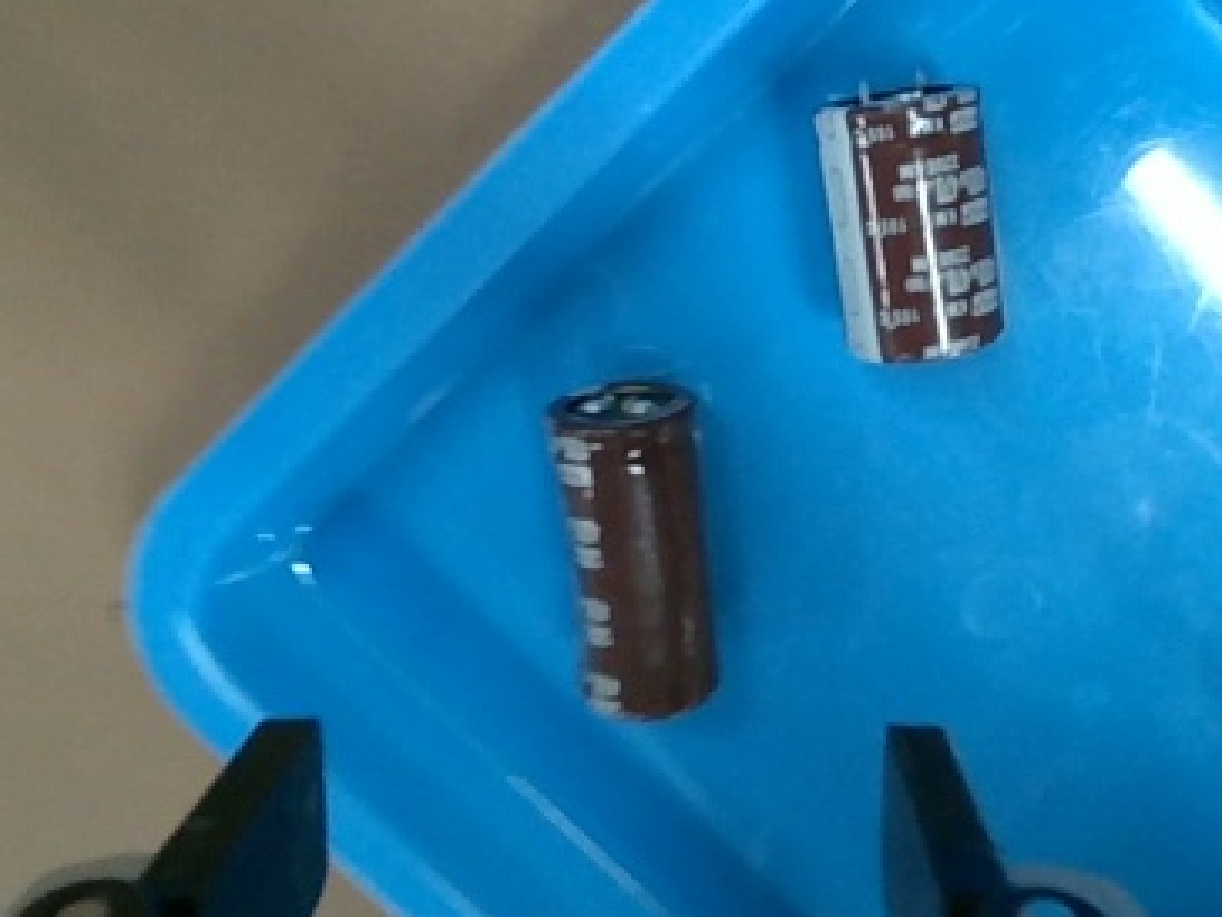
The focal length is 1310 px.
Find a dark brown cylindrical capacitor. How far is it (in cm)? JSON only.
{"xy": [622, 434], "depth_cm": 23.8}
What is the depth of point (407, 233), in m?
0.27
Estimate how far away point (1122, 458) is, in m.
0.26
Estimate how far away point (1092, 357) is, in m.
0.26
